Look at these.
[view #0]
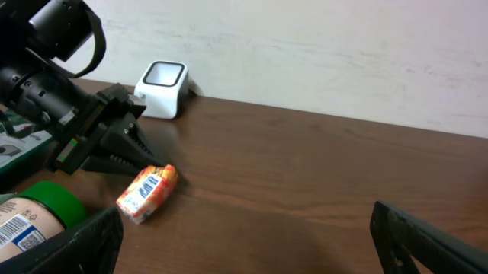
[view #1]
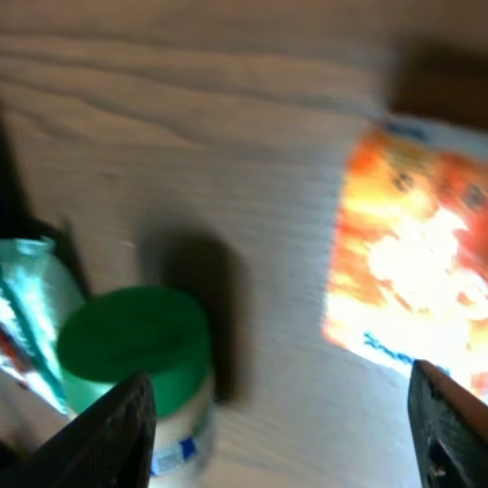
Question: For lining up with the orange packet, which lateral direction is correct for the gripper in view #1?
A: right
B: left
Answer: A

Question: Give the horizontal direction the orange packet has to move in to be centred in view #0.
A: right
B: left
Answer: A

